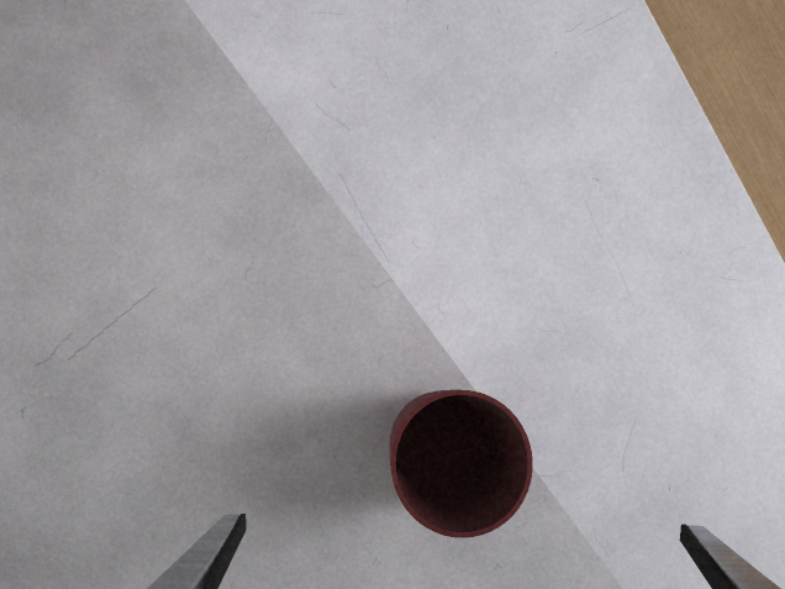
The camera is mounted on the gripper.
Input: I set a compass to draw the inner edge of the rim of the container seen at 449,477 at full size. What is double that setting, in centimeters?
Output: 3.8 centimeters
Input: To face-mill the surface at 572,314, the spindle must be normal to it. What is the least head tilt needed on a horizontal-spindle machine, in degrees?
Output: 90°
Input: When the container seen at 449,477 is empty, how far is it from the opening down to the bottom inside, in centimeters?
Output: 5.7 centimeters
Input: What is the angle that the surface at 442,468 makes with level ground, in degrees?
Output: 0°
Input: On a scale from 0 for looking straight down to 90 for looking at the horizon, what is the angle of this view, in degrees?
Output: 8°
